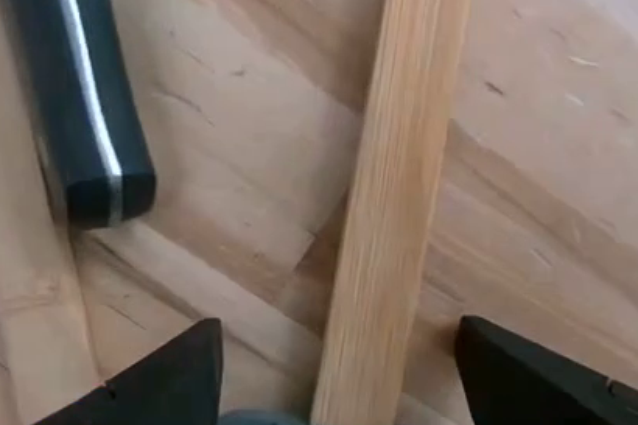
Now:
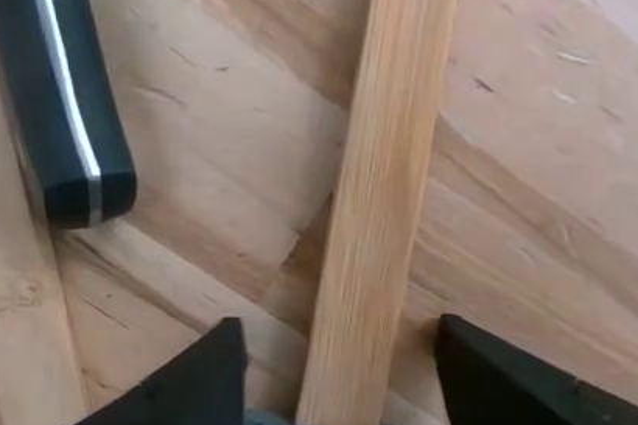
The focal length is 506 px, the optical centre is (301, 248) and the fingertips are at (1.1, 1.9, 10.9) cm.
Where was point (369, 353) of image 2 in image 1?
[383, 353]
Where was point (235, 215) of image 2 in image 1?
[251, 217]
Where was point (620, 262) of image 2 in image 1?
[631, 264]
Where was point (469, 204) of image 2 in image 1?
[481, 206]
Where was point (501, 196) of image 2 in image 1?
[513, 198]
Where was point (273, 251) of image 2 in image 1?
[287, 252]
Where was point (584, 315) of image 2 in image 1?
[597, 315]
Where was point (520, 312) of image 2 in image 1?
[533, 313]
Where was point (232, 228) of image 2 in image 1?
[247, 229]
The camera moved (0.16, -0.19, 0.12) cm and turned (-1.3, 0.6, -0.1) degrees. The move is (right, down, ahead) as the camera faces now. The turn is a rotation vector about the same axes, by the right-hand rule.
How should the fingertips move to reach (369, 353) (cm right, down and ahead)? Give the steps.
Same point in image 1: (383, 353)
Lens distortion: small
Without the rotation = (383, 353) rotated by (1.3, -0.6, 0.1) degrees = (377, 341)
Parallax in y = 341 - 353 = -12 px
Pixels from centre = 341 - 248 = 93 px
Depth = (focal length * move down - pixels from centre * move ahead) / parallax = (506 * (-0.19) - 93 * 0.12) / (-12) = (-96.14 - 11.16) / (-12) = -107.3 / (-12) = 8.9 cm
Right of the camera = (x - centre x) * depth / focal length = (369 - 301) * 8.9 / 506 = 1.2 cm
Down from the camera = (y - centre y) * depth / focal length = (353 - 248) * 8.9 / 506 = 1.8 cm
From the fingertips = (right, down, depth) - fingertips = (1.2, 1.8, 8.9) - (1.1, 1.9, 10.9) = (0.1, -0.1, -2.0) cm
Would closing now pinch that exact spot? yes
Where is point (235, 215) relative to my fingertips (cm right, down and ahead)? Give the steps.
Same point in image 1: (251, 217)
Lens distortion: small, but the point shifts too little to triangulate reliably
Estimated depth ~ 8.9 cm
Right of the camera = (x - centre x) * depth / focal length = (235 - 301) * 8.9 / 506 = -1.2 cm
Down from the camera = (y - centre y) * depth / focal length = (215 - 248) * 8.9 / 506 = -0.6 cm
From the fingertips = (right, down, depth) - fingertips = (-1.2, -0.6, 8.9) - (1.1, 1.9, 10.9) = (-2.3, -2.5, -2.0) cm
Would closing now pinch that exact spot? no
